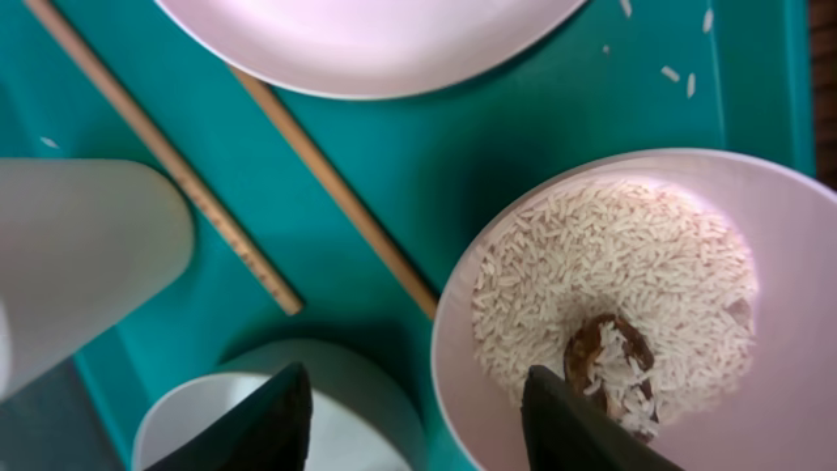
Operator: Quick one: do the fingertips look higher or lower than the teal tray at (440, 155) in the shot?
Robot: lower
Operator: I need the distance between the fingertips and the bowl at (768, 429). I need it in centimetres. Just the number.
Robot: 12.5
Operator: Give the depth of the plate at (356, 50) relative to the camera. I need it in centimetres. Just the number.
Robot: 15.0
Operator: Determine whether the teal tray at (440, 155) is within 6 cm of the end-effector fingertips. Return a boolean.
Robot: false
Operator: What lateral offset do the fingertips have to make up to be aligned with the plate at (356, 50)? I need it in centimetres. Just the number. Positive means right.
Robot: -2.1
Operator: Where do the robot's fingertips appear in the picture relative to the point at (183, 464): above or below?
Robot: above
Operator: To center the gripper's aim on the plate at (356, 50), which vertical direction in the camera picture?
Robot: up
